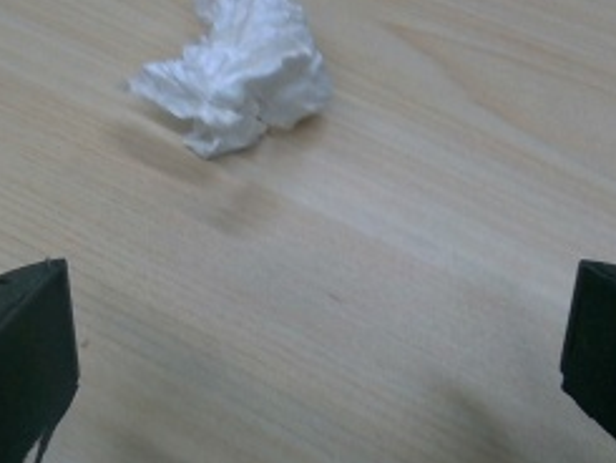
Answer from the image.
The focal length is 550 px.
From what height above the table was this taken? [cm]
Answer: It's 11.5 centimetres up.
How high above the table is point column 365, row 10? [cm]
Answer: It's 0.0 centimetres up.
